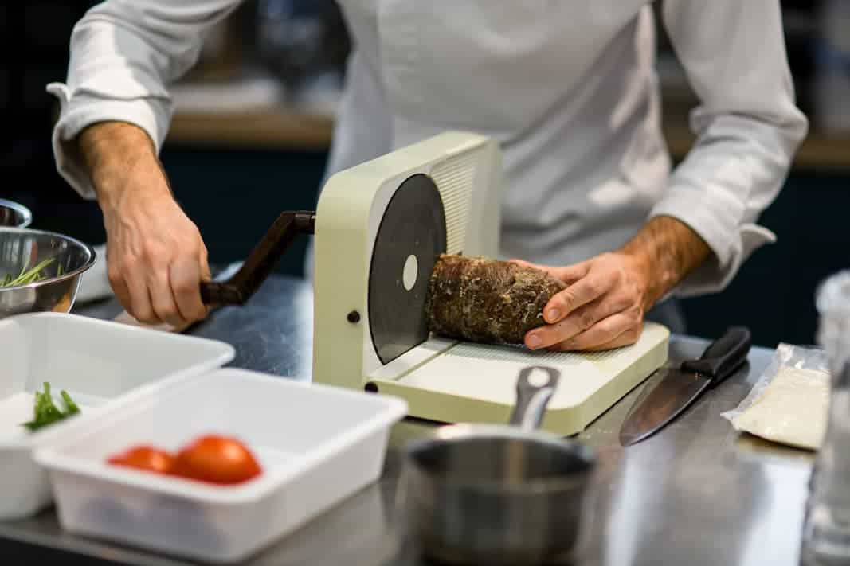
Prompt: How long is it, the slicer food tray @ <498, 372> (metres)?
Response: 0.27 m

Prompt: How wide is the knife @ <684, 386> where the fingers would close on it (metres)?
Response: 0.04 m

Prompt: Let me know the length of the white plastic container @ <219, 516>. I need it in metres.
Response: 0.29 m

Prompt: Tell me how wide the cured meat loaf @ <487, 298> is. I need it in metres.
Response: 0.08 m

